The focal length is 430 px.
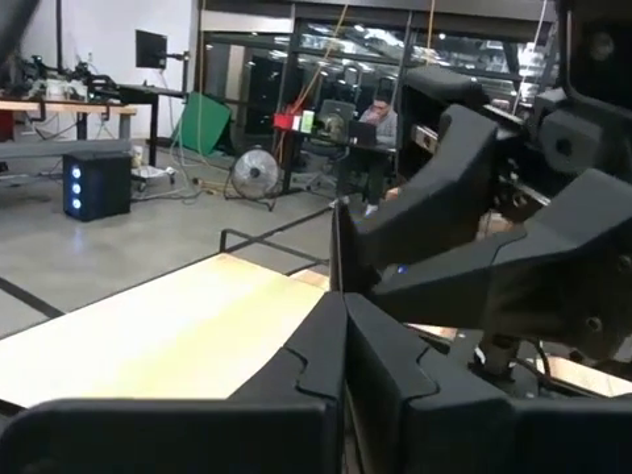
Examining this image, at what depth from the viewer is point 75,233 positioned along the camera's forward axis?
3066mm

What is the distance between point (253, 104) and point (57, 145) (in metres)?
2.401

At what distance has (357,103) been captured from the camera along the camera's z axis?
4677 millimetres

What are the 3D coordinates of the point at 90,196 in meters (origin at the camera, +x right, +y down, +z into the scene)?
(-1.768, -0.314, 3.278)

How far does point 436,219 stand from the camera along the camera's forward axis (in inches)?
6.54

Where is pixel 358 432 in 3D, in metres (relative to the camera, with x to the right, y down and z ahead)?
(0.009, 0.040, 0.088)

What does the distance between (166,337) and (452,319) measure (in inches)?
11.30

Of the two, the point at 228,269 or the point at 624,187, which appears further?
the point at 228,269

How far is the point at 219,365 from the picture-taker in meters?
0.340

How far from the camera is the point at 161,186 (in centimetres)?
442.0

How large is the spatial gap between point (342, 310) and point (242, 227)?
3.815 meters

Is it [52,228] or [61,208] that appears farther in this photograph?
[61,208]

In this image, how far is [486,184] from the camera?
0.170m

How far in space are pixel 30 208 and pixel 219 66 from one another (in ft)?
9.286

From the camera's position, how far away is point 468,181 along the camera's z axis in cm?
16.4

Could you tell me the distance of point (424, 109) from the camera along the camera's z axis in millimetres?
213

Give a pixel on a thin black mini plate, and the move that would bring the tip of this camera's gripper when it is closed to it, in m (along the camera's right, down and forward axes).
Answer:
(337,257), offset (-0.001, -0.014, 0.017)

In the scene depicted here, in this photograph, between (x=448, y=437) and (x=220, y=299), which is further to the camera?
(x=220, y=299)
